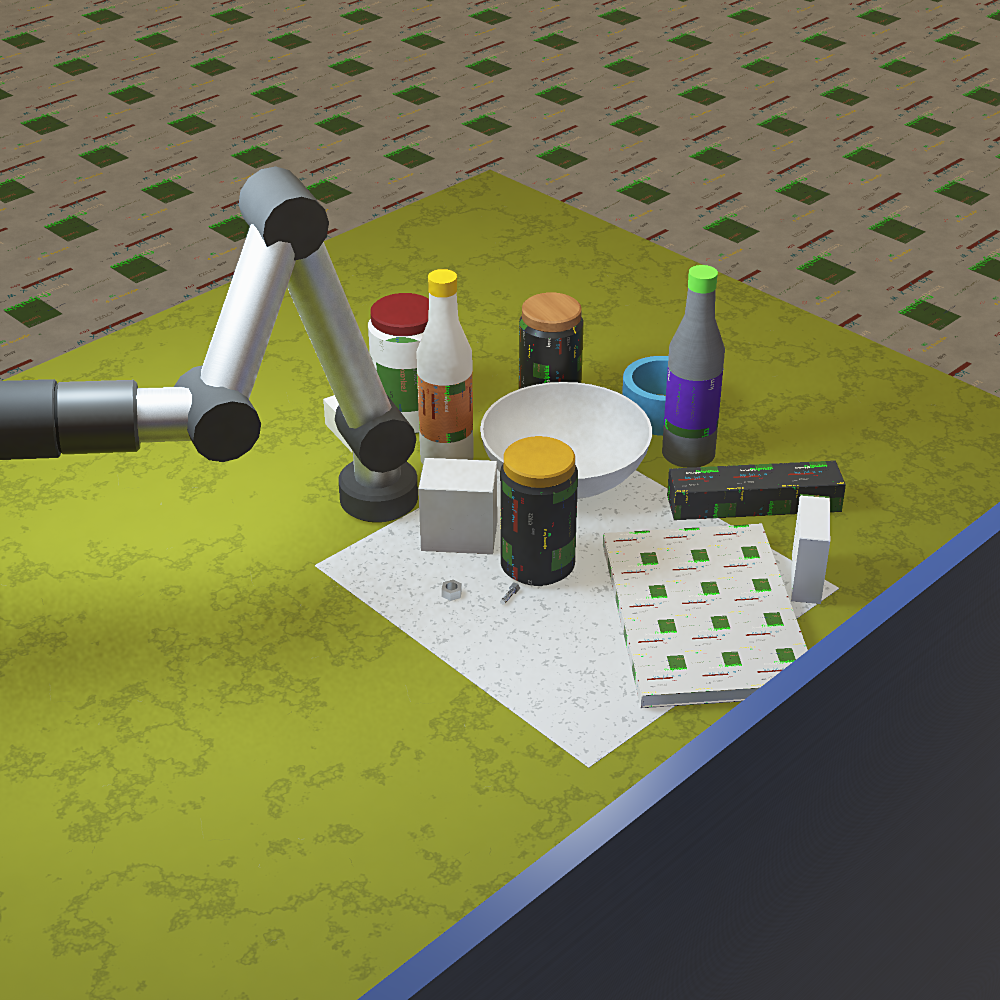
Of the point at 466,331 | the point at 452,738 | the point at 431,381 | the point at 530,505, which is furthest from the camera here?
the point at 466,331

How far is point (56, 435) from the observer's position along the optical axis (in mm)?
1500

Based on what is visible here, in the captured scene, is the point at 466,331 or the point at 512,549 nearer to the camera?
the point at 512,549

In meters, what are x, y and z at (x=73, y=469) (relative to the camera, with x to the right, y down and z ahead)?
(-0.476, -0.034, 1.861)

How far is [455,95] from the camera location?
16.457 feet

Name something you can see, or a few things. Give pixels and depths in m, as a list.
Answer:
- box (458, 506): 1.703 m
- jar (550, 340): 1.869 m

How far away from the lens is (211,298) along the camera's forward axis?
7.104 feet

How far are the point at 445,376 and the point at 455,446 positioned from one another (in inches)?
3.66

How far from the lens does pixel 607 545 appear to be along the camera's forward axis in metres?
1.724

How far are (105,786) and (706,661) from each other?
564mm

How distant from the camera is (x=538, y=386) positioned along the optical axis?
1.884m

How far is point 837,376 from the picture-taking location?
2013 millimetres

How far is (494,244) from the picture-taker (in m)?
2.282

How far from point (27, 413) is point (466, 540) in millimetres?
471

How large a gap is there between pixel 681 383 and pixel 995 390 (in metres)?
2.120

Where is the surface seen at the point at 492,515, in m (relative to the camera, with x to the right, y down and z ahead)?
(-0.008, 0.016, 1.706)

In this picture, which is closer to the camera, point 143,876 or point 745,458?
point 143,876

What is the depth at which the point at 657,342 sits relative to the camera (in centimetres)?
207.7
